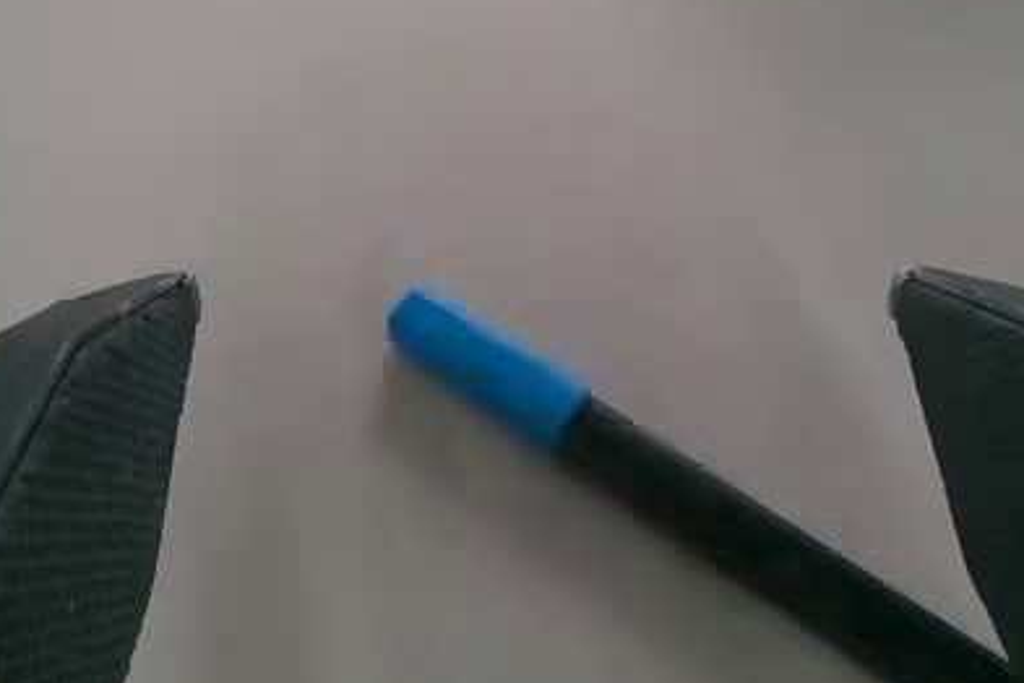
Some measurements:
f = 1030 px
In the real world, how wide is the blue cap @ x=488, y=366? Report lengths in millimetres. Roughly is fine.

Around 12 mm across.

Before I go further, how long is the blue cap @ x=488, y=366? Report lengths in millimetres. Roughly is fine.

Around 35 mm long.

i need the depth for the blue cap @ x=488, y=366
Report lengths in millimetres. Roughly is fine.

161 mm, roughly.

